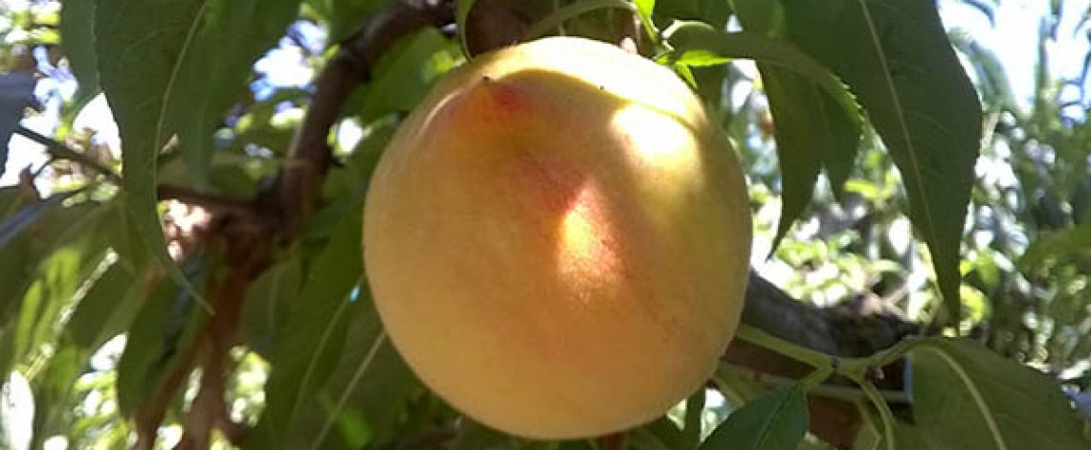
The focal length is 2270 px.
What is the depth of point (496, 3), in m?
0.48
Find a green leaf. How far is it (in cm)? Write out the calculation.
Pixel: (757, 54)
Edge pixels: (675, 32), (851, 98)
Size in pixels = √((851 − 675)² + (98 − 32)²) = 188 px
Physical size ≈ 3.8 cm
Depth = focal length × physical size ÷ size in pixels = 2270 × 3.8 ÷ 188 = 45.9 cm
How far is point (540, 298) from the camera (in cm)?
39.3
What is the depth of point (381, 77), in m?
0.67
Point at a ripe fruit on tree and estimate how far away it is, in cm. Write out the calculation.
Pixel: (560, 240)
Edge pixels: (537, 40), (579, 434)
Size in pixels = √((579 − 537)² + (434 − 40)²) = 396 px
Physical size ≈ 7.0 cm
Depth = focal length × physical size ÷ size in pixels = 2270 × 7.0 ÷ 396 = 40.1 cm
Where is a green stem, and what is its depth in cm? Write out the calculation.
Pixel: (784, 347)
Edge pixels: (735, 330), (832, 364)
Size in pixels = √((832 − 735)² + (364 − 330)²) = 103 px
Physical size ≈ 2.1 cm
Depth = focal length × physical size ÷ size in pixels = 2270 × 2.1 ÷ 103 = 46.3 cm
